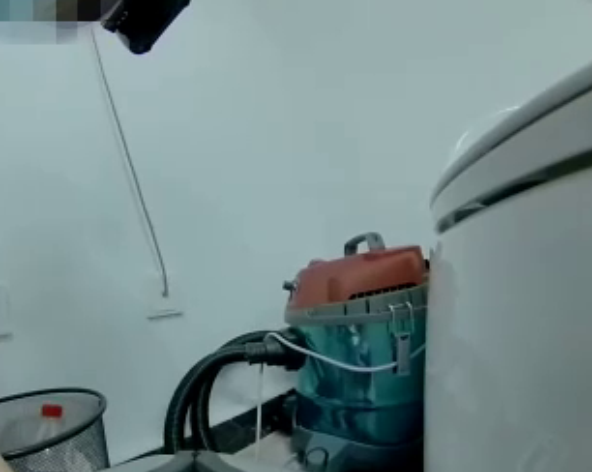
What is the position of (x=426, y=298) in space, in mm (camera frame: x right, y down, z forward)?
(236, 102, 529)

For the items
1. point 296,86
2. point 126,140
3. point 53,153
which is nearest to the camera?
point 53,153

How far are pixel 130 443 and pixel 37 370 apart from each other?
0.784 feet

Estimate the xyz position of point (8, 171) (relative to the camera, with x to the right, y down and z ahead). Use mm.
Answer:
(-479, -148, 357)

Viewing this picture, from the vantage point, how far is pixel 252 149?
2.921 feet

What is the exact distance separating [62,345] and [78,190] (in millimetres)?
297

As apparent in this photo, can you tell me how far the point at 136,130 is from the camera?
59.3cm

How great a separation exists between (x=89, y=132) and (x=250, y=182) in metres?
0.448

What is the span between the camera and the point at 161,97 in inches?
26.47

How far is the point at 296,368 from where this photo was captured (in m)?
0.586

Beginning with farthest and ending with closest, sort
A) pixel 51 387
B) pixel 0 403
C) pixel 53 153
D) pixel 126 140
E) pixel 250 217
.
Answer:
pixel 250 217, pixel 126 140, pixel 53 153, pixel 51 387, pixel 0 403

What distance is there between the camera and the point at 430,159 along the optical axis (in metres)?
0.857

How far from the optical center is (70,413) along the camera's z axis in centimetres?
27.4

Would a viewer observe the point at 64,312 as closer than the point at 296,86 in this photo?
Yes

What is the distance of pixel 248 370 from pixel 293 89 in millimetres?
998

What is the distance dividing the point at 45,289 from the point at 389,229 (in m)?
0.895

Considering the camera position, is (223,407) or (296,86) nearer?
(223,407)

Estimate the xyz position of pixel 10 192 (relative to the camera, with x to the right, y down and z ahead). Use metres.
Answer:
(-0.470, -0.106, 0.352)

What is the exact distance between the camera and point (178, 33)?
78.8cm

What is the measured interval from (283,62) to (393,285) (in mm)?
991

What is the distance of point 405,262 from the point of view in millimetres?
574

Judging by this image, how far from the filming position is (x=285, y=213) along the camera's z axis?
94.1cm
